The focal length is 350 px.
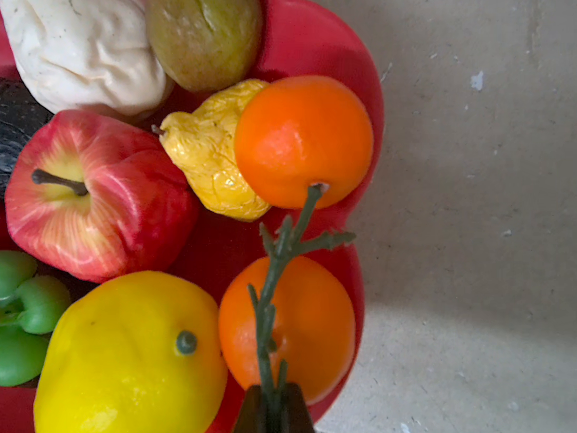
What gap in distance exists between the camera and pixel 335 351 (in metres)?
0.109

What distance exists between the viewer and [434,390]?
0.160 metres

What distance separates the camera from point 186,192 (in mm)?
156

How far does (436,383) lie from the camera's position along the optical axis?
160mm

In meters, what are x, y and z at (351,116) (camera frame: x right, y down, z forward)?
(0.018, -0.027, 0.103)

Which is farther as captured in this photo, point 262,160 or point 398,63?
point 398,63

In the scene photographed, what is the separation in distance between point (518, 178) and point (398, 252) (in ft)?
0.195

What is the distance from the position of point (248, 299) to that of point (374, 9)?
0.155m

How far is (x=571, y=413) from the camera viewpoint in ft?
0.493

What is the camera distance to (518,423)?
15.3cm

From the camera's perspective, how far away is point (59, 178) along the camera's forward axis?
123mm

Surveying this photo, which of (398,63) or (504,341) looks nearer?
(504,341)

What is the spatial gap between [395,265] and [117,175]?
0.124m

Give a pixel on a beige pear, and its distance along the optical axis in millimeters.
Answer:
(70, 20), 134 millimeters

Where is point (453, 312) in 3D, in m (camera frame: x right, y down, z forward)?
(0.072, 0.039, 0.162)

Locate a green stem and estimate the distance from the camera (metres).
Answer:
[275,271], 0.106 metres

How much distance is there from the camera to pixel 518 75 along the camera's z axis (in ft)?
0.546

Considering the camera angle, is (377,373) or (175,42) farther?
(377,373)

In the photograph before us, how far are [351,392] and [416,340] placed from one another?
3.7 cm
